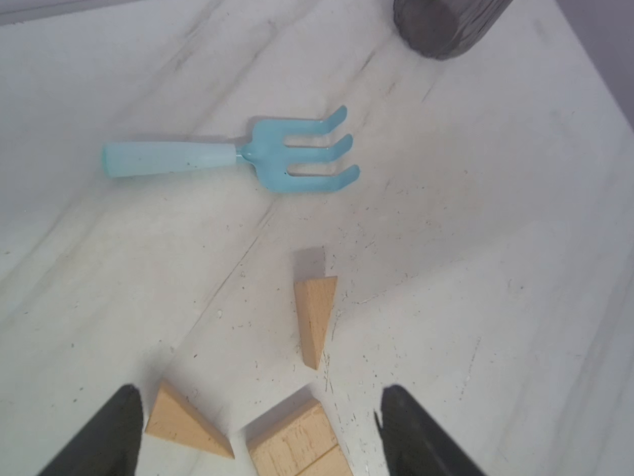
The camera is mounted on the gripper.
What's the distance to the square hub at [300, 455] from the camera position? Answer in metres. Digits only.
0.250

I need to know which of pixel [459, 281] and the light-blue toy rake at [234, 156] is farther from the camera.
pixel [459, 281]

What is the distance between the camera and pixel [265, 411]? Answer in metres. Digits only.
0.260

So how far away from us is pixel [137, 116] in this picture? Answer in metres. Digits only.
0.263

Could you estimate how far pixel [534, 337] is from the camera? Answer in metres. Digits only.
0.358

